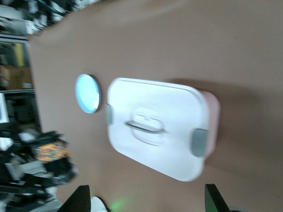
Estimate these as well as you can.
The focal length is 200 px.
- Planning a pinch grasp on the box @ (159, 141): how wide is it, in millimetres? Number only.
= 233
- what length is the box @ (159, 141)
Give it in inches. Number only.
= 13.2
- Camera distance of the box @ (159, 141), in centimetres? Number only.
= 50.0
